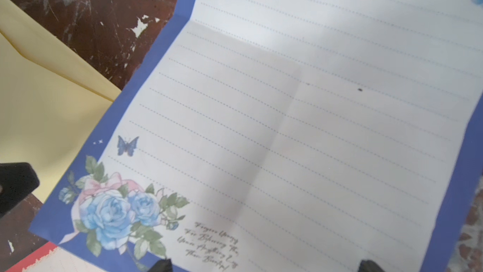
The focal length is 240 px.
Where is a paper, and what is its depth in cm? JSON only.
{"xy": [269, 160], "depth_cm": 12.4}
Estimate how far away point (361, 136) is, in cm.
12.0
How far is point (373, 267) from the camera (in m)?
0.086
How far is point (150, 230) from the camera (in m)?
0.124
